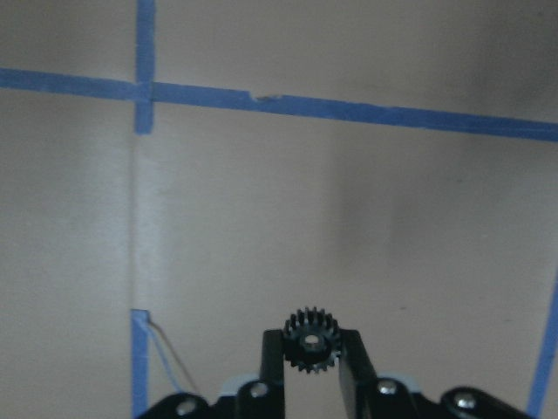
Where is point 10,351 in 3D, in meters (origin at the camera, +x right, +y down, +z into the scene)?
(-0.162, 0.085, 0.241)

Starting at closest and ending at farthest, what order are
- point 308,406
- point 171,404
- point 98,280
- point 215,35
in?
point 171,404, point 215,35, point 98,280, point 308,406

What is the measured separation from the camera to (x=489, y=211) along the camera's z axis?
23.0 cm

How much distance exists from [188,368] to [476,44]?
9.61 inches

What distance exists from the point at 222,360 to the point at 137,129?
14.3 centimetres

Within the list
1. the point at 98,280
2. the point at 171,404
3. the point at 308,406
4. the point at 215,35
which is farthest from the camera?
the point at 308,406

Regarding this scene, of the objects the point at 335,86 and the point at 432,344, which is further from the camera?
the point at 432,344

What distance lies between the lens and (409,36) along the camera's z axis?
21.0 centimetres

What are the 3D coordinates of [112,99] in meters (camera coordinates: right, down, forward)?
(-0.088, -0.057, 0.213)

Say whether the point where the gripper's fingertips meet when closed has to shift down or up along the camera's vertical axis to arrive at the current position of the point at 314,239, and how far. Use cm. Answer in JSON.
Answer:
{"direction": "up", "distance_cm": 4.1}

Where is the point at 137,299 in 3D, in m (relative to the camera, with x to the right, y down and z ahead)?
(-0.083, 0.052, 0.236)

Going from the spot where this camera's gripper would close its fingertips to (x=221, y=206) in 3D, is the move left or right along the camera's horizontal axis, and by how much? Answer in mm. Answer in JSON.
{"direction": "left", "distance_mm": 45}

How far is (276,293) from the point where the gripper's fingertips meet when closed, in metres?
0.079

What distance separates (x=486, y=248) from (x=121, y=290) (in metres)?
0.213

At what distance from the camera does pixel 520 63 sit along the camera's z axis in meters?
0.214

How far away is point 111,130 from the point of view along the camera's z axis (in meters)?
0.216

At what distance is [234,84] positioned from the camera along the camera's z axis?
0.212 m

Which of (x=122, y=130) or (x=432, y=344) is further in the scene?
(x=432, y=344)

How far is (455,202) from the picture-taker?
229 millimetres

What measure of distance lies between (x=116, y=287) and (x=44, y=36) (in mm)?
139

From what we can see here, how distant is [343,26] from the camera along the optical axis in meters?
0.208

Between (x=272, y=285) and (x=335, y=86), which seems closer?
(x=335, y=86)

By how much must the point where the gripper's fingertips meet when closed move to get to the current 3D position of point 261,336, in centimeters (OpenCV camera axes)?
(-2.4, 1.8, 8.3)

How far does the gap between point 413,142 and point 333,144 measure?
0.044 metres

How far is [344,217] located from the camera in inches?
9.01

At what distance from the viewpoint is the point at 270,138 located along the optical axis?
0.219 metres

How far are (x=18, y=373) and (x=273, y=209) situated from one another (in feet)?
0.606
